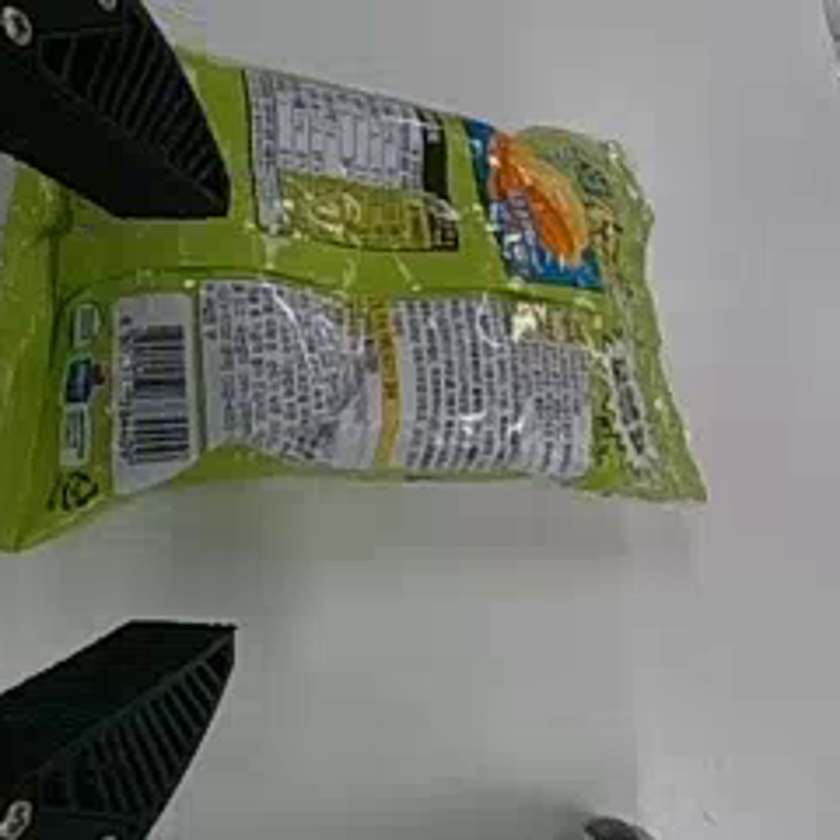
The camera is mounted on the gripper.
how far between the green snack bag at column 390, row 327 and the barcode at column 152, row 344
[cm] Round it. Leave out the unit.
6
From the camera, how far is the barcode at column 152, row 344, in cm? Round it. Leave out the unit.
20
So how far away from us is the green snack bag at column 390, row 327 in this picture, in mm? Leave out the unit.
227
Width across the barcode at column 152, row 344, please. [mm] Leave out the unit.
17
